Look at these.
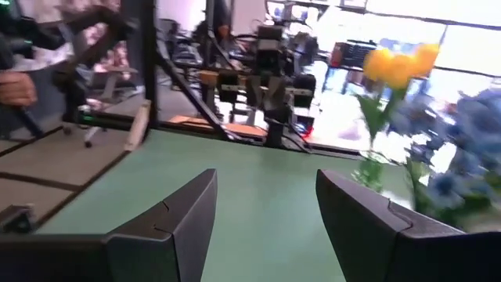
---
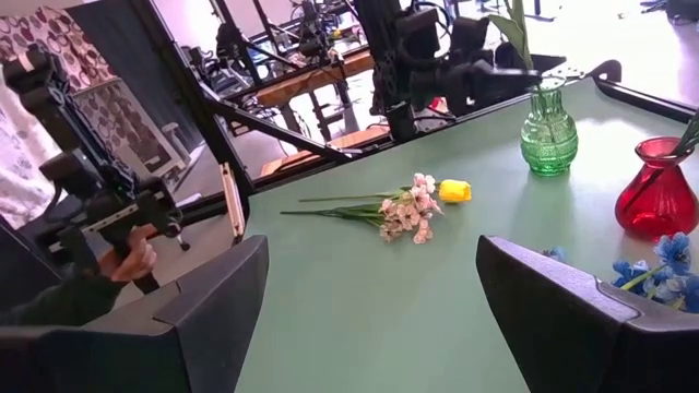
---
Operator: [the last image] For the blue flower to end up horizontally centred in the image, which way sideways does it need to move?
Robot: Left.
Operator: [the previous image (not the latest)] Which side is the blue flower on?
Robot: Right.
